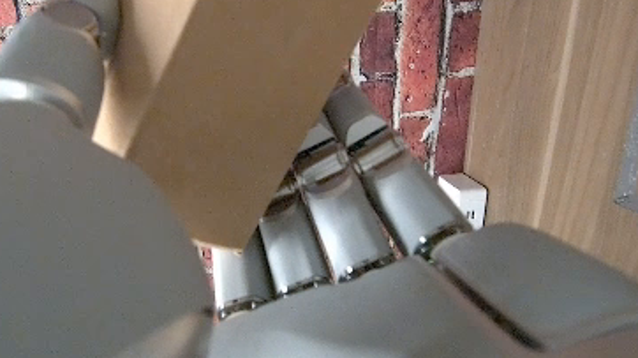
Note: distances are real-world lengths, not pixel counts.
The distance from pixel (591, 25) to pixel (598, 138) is 11 centimetres.
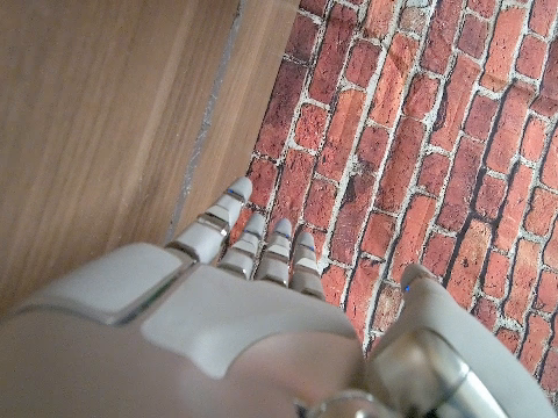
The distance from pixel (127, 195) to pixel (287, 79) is 44 centimetres.
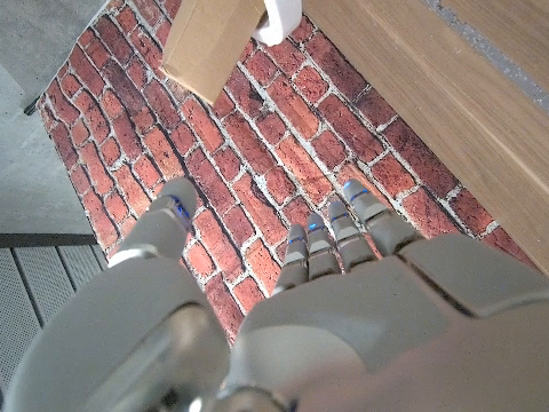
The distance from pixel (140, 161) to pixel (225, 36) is 64 centimetres.
